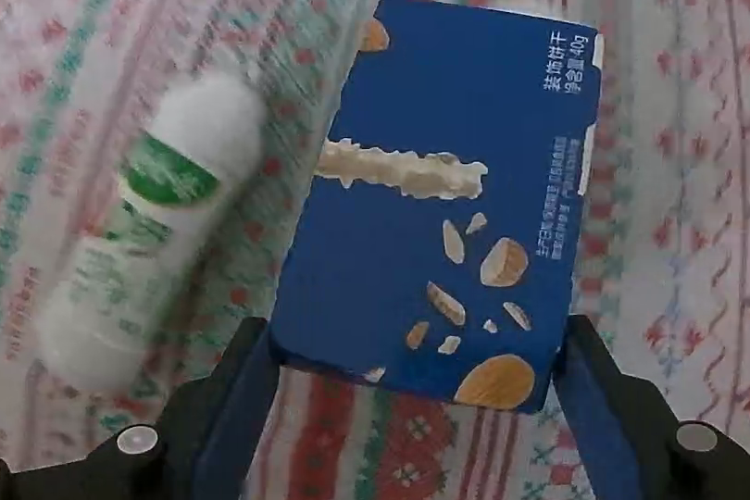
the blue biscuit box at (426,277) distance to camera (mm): 108
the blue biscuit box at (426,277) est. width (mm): 55
